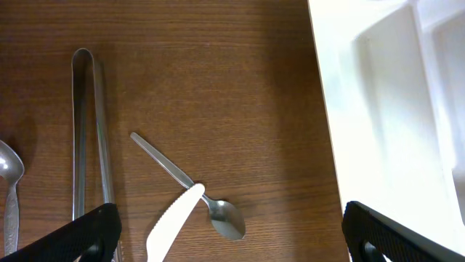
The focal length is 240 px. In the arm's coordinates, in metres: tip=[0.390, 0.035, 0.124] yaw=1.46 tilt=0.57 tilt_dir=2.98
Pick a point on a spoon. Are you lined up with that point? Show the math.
Spoon: pixel (227, 218)
Spot straight below the gripper: (227, 183)
Gap right in the picture ~ 0.000 m
Gap up in the picture ~ -0.030 m
Picture right, in the arm's axes = (cos(yaw), sin(yaw)) = (cos(1.46), sin(1.46)) = (0.111, 0.994)
Picture up, in the arm's axes = (-sin(yaw), cos(yaw)) = (-0.994, 0.111)
Move = gap right * picture right + gap up * picture up = 0.000 * (0.111, 0.994) + (-0.030) * (-0.994, 0.111) = (0.030, -0.003) m
Goal = tip + move = (0.390, 0.035) + (0.030, -0.003) = (0.420, 0.032) m
Length of the move = sqrt(0.030**2 + (-0.003)**2) = 0.030 m
Lined up (within 0.02 m)? 0.030 >= 0.02, so no
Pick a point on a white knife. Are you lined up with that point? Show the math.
White knife: pixel (162, 236)
Spot straight below the gripper: (227, 183)
Gap right in the picture ~ -0.059 m
Gap up in the picture ~ -0.049 m
Picture right, in the arm's axes = (cos(yaw), sin(yaw)) = (cos(1.46), sin(1.46)) = (0.111, 0.994)
Picture up, in the arm's axes = (-sin(yaw), cos(yaw)) = (-0.994, 0.111)
Move = gap right * picture right + gap up * picture up = -0.059 * (0.111, 0.994) + (-0.049) * (-0.994, 0.111) = (0.042, -0.064) m
Goal = tip + move = (0.390, 0.035) + (0.042, -0.064) = (0.432, -0.029) m
Length of the move = sqrt(0.042**2 + (-0.064)**2) = 0.077 m
Lined up (within 0.02 m)? 0.077 >= 0.02, so no
